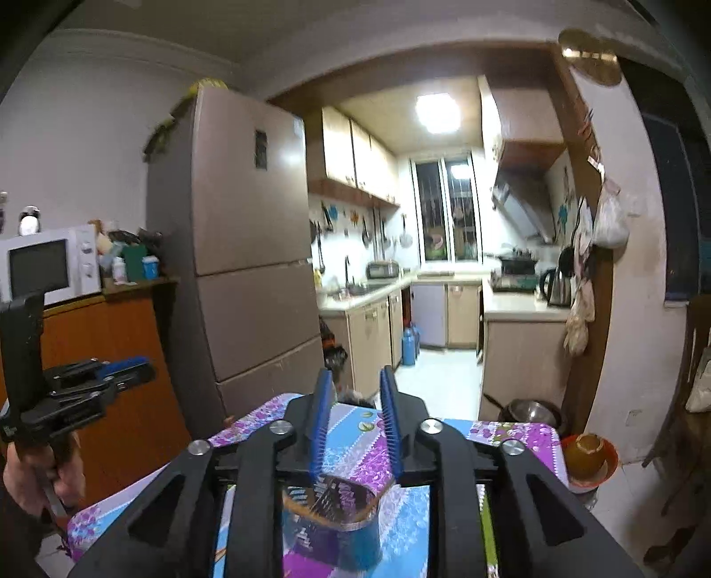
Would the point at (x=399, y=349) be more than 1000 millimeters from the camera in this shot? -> yes
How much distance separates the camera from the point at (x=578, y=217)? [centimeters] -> ~86.4 centimeters
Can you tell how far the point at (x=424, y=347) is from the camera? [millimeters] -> ~2970 millimeters
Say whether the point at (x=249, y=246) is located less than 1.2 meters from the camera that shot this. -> yes
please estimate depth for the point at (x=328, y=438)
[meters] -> ~0.568 meters
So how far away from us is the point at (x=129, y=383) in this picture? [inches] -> ~6.6 inches
